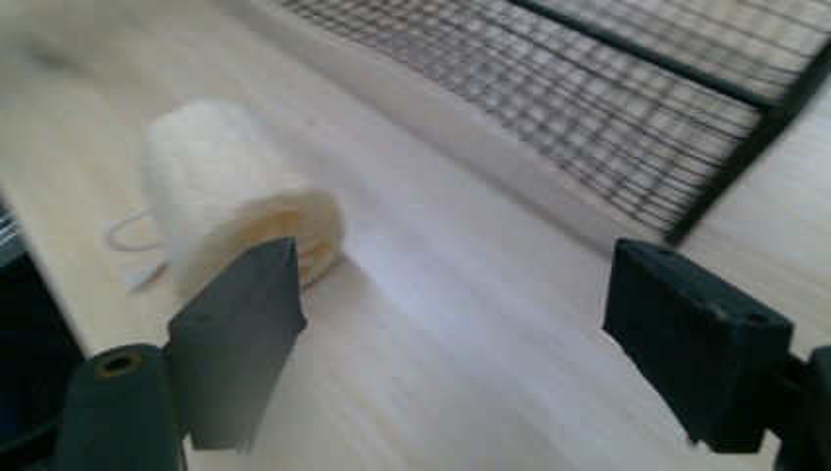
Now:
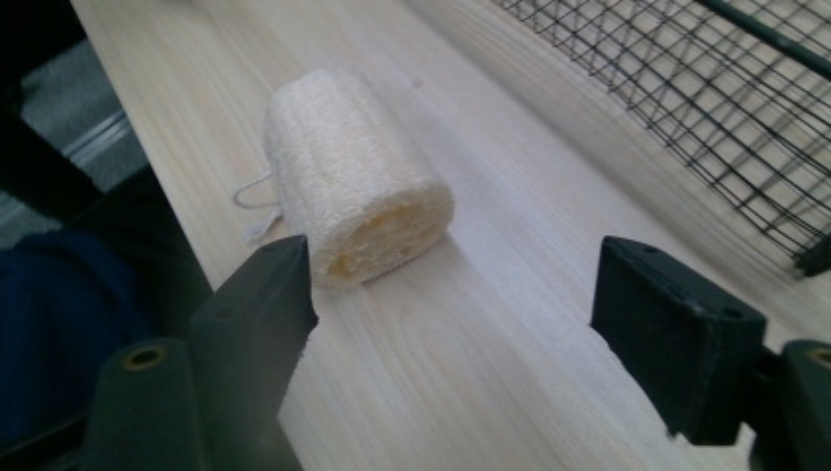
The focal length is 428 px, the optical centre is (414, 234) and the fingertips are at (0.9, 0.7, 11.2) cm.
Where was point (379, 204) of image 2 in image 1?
[254, 208]
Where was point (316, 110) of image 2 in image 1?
[190, 132]
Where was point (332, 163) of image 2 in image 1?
[204, 175]
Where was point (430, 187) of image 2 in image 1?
[309, 192]
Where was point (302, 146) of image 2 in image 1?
[174, 165]
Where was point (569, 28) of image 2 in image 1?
[446, 65]
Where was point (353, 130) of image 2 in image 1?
[228, 146]
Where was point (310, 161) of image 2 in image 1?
[182, 177]
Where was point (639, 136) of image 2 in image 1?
[517, 147]
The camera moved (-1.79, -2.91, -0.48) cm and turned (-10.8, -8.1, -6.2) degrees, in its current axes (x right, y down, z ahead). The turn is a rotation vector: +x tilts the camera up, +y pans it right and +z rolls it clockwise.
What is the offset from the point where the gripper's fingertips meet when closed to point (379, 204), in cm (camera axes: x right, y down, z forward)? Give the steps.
In image 1: (254, 208)
Lens distortion: small
Corrected for the turn = (254, 208) rotated by (10.8, 8.1, 6.2) degrees = (324, 114)
Disparity in y = 114 - 204 = -90 px
Pixels from centre = 114 - 234 = -120 px
Depth = (focal length * move down - pixels from centre * move ahead) / disparity = (428 * (-2.91) - (-120) * (-0.48)) / (-90) = (-1245.48 - 57.6) / (-90) = -1303.08 / (-90) = 14.5 cm
Right of the camera = (x - centre x) * depth / focal length = (379 - 414) * 14.5 / 428 = -1.2 cm
Down from the camera = (y - centre y) * depth / focal length = (204 - 234) * 14.5 / 428 = -1.0 cm
Offset = (right, down, depth) - fingertips = (-1.2, -1.0, 14.5) - (0.9, 0.7, 11.2) = (-2.1, -1.7, 3.3) cm
Between the fingers? no
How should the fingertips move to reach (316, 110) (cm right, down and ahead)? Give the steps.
In image 1: (190, 132)
Lens distortion: small
Corrected for the turn = (190, 132) rotated by (10.8, 8.1, 6.2) degrees = (266, 30)
Disparity in y = 30 - 110 = -80 px
Pixels from centre = 30 - 234 = -204 px
Depth = (focal length * move down - pixels from centre * move ahead) / disparity = (428 * (-2.91) - (-204) * (-0.48)) / (-80) = (-1245.48 - 97.92) / (-80) = -1343.4 / (-80) = 16.8 cm
Right of the camera = (x - centre x) * depth / focal length = (316 - 414) * 16.8 / 428 = -3.8 cm
Down from the camera = (y - centre y) * depth / focal length = (110 - 234) * 16.8 / 428 = -4.9 cm
Offset = (right, down, depth) - fingertips = (-3.8, -4.9, 16.8) - (0.9, 0.7, 11.2) = (-4.7, -5.6, 5.6) cm
Between the fingers? no
